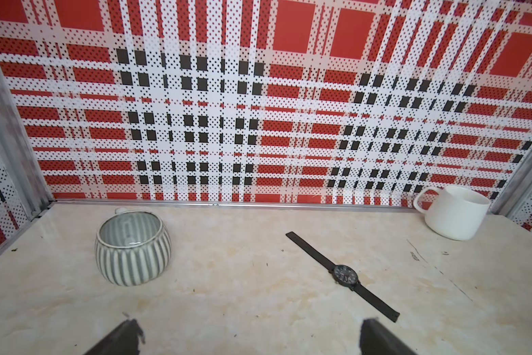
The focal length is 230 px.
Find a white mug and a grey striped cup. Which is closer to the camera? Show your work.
White mug: pixel (456, 212), depth ≈ 48.5 cm
Grey striped cup: pixel (134, 260), depth ≈ 30.8 cm
Compare the depths: 30.8 < 48.5
Closer to the camera: grey striped cup
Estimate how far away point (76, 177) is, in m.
0.523
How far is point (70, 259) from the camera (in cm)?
37.4
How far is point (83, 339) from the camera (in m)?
0.278
